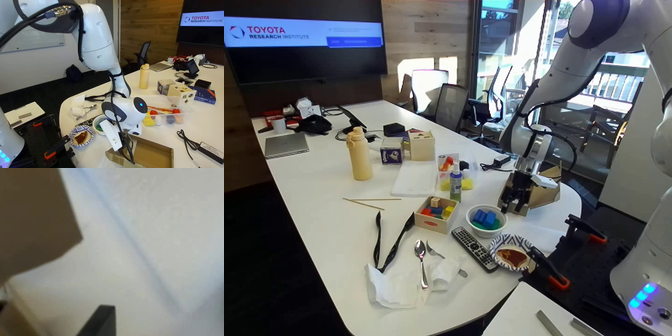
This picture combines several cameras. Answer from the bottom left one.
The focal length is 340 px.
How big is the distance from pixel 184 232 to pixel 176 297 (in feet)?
0.13

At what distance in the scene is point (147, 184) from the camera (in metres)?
0.18

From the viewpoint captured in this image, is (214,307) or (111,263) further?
(214,307)

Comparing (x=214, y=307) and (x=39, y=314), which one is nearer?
(x=39, y=314)

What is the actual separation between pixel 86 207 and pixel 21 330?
66 millimetres

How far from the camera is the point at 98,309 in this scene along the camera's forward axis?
14.4cm

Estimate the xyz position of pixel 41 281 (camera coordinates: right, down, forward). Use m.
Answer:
(-0.034, 0.015, 0.169)

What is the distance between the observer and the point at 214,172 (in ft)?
0.63

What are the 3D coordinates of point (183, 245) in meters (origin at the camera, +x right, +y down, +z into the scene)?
(0.041, -0.004, 0.193)

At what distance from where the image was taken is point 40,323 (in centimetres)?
17.3

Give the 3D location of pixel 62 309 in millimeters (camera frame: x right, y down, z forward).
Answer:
(-25, 29, 175)

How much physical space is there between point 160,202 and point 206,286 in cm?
6.0

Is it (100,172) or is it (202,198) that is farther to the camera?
(202,198)

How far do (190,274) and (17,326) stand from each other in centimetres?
10.1

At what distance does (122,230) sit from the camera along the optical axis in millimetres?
179

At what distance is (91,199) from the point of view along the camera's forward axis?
0.561 ft

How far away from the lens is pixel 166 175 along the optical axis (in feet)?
0.60

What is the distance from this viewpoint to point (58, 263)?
17.0 cm

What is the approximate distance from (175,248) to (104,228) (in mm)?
44

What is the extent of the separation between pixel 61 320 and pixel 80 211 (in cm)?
5.6

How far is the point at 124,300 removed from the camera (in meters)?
0.19
